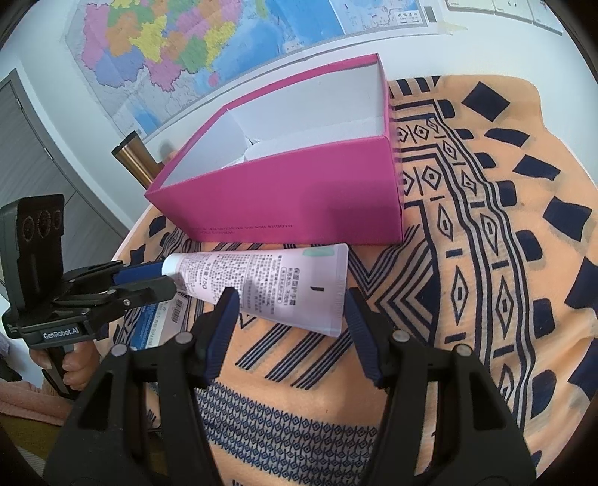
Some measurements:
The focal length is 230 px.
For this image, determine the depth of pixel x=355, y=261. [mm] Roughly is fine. about 187 millimetres
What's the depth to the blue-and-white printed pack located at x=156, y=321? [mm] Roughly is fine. about 208 millimetres
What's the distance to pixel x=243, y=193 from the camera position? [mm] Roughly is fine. about 187 millimetres
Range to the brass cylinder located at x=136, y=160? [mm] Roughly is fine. about 442 millimetres
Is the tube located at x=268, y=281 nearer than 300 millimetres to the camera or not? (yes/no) yes
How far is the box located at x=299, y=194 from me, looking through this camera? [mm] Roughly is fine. about 167 millimetres
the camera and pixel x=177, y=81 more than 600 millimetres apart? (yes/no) no
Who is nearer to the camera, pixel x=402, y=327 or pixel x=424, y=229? pixel x=402, y=327
